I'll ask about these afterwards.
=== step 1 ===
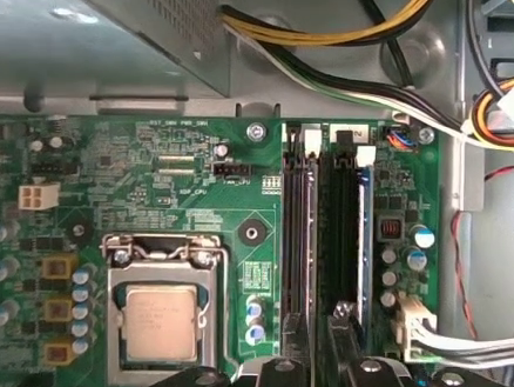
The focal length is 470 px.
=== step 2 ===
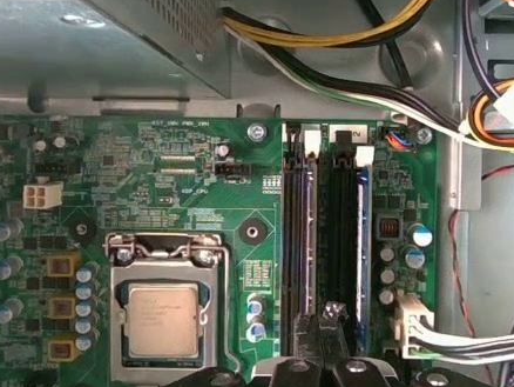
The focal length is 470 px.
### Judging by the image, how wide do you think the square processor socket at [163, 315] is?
My estimate is 31 mm.

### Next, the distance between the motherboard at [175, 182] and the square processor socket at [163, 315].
Estimated: 57 mm.

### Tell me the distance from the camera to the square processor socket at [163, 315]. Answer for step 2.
198 mm, roughly.

